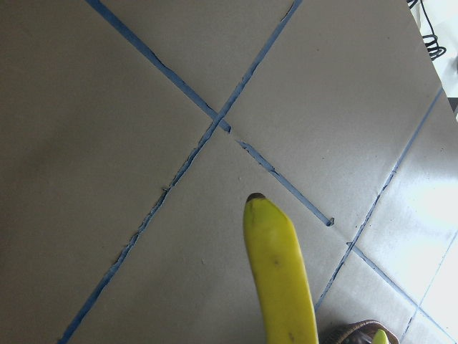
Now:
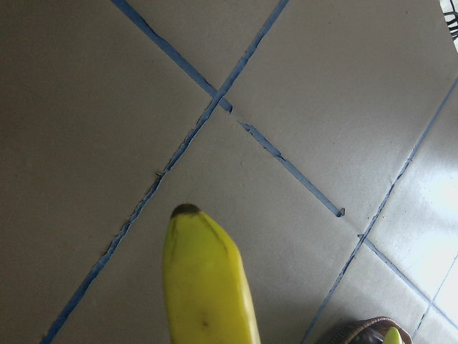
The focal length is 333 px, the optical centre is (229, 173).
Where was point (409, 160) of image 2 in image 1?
[394, 172]
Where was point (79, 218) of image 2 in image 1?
[93, 230]
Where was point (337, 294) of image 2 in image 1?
[328, 299]
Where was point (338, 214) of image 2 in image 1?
[327, 223]
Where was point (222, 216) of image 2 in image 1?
[221, 227]
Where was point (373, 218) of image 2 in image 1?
[361, 226]
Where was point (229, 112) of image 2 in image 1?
[228, 132]
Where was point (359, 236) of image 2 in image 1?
[348, 244]
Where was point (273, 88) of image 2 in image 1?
[267, 110]
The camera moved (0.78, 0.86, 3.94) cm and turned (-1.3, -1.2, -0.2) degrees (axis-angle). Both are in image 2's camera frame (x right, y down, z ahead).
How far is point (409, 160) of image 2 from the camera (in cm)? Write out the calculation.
Same point in image 1: (394, 172)
Lens distortion: small
With the camera's turn undone = (394, 172) rotated by (1.3, 1.2, 0.2) degrees = (403, 165)
Parallax in x = 403 - 409 = -6 px, too small to triangulate
Depth by eye ~ 62.7 cm
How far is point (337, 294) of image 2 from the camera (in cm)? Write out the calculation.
Same point in image 1: (328, 299)
Lens distortion: small
With the camera's turn undone = (328, 299) rotated by (1.3, 1.2, 0.2) degrees = (334, 292)
Parallax in x = 334 - 337 = -3 px, too small to triangulate
Depth by eye ~ 59.8 cm
